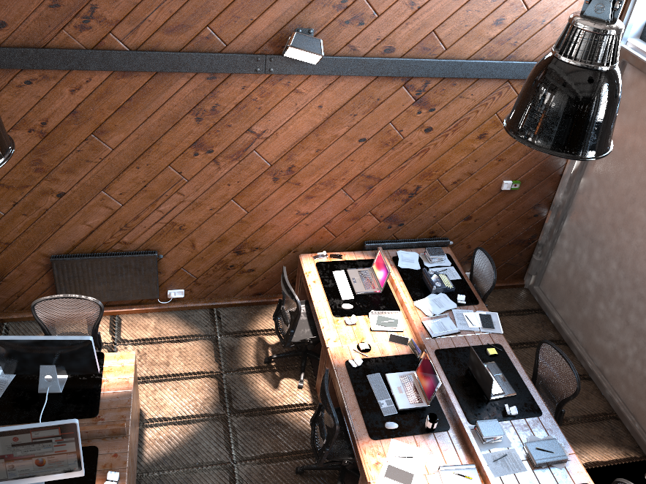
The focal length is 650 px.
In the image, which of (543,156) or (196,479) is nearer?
(196,479)

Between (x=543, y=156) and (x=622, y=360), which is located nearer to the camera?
(x=622, y=360)

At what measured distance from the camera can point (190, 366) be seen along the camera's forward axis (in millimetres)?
6472

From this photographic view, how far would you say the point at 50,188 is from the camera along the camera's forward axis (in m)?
5.95

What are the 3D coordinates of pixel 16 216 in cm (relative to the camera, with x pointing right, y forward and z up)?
(-285, 605, 24)

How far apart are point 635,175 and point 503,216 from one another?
1.54m

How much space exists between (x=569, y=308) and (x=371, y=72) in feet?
11.8

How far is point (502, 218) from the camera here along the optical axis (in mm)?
7389

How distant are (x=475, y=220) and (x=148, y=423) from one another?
160 inches

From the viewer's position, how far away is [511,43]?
607 cm

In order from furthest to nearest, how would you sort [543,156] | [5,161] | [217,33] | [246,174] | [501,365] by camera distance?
1. [543,156]
2. [246,174]
3. [501,365]
4. [217,33]
5. [5,161]

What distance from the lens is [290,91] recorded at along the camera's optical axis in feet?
19.3

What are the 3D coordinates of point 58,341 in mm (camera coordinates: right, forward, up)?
(-1968, 4849, -736)

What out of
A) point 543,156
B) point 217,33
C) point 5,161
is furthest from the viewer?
point 543,156

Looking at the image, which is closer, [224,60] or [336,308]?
[224,60]

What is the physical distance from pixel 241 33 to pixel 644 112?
3803mm

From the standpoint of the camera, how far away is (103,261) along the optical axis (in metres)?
6.45

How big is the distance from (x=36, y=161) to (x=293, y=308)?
264 centimetres

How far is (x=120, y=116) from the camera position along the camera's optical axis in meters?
5.68

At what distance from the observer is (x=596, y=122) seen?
2.44 m

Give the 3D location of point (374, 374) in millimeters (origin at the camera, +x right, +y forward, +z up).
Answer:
(442, 5617, -1145)

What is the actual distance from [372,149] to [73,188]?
286cm

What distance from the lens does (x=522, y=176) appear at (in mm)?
7084
